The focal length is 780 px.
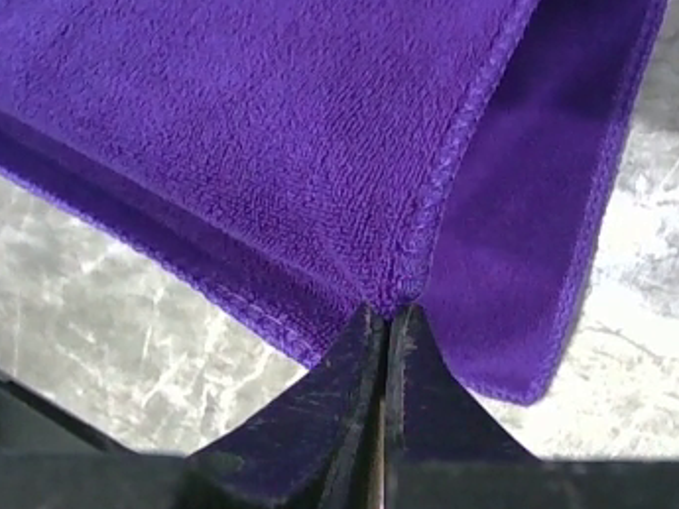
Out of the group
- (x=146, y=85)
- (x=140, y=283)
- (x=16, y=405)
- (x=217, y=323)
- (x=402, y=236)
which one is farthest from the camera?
(x=16, y=405)

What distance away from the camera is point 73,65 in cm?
21.1

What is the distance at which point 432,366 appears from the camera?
10.8cm

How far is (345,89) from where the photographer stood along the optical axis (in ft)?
0.582

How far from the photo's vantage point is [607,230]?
9.69 inches

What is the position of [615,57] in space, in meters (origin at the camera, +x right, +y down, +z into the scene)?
(0.085, -0.061, 0.229)

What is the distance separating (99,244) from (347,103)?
257mm

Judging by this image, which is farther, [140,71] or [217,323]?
[217,323]

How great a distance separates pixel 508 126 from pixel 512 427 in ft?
0.371

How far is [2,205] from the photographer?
0.440 m

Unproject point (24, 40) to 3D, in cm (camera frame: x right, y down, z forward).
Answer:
(-8.7, -6.0, 22.1)

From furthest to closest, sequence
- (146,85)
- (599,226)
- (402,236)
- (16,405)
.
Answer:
1. (16,405)
2. (599,226)
3. (146,85)
4. (402,236)

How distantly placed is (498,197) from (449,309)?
0.045 meters

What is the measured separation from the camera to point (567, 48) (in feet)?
0.768

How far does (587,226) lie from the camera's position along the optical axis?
248 mm

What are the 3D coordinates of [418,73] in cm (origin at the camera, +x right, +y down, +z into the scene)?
(1.8, -4.1, 17.4)

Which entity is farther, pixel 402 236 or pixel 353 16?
pixel 353 16

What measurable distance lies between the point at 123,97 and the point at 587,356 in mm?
170

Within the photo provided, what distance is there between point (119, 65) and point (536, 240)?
14.1cm

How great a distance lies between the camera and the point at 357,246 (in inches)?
6.30

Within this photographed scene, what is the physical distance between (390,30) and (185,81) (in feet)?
0.172

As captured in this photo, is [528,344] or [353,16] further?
[528,344]

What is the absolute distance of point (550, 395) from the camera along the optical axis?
27.3 cm
